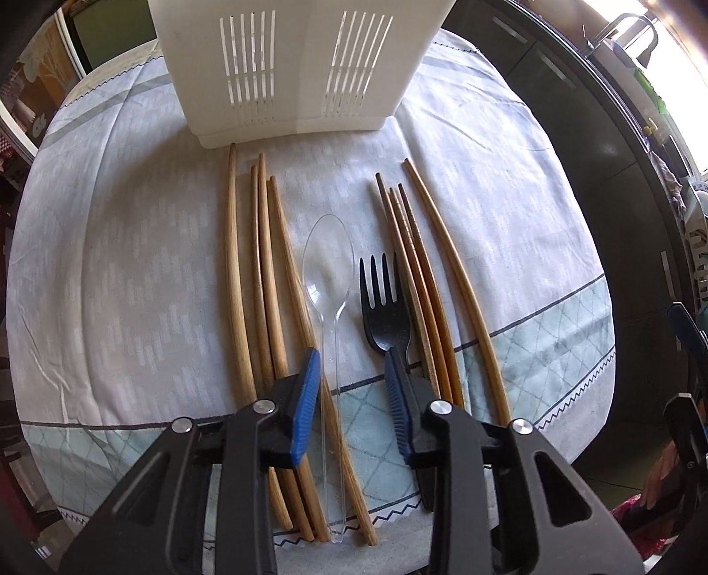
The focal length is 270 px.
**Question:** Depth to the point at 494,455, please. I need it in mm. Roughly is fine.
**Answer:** 62 mm.

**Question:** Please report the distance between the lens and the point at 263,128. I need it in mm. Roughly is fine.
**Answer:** 143 mm.

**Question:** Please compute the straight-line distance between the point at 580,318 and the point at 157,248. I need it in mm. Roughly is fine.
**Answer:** 335 mm.

